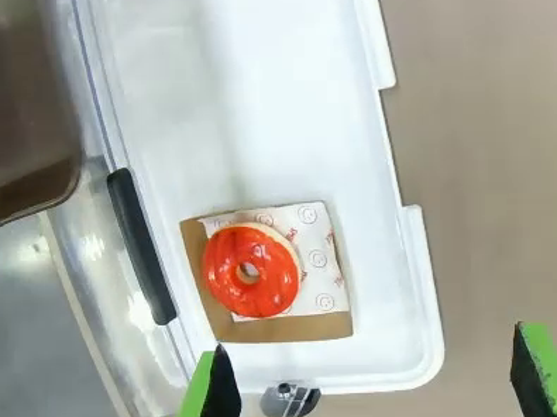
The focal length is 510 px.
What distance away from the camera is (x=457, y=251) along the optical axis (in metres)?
0.420

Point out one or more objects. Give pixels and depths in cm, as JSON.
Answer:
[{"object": "red donut", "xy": [251, 269], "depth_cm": 43.1}]

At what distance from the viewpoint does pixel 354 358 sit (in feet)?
1.534

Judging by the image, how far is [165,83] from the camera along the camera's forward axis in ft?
1.406

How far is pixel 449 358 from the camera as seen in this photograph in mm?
457

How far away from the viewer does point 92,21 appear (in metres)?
0.419

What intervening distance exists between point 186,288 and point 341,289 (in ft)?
0.478

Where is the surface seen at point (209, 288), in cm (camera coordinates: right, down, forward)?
(-6.2, 7.1, 45.1)

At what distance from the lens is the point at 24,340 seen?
160.3 cm

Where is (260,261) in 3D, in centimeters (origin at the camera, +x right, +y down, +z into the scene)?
(-1.6, 4.4, 42.6)

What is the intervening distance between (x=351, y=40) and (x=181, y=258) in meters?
0.247

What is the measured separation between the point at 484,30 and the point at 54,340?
63.89 inches

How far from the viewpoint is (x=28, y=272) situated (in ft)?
4.989

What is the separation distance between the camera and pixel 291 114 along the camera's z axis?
0.418 meters

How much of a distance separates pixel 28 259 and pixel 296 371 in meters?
1.320
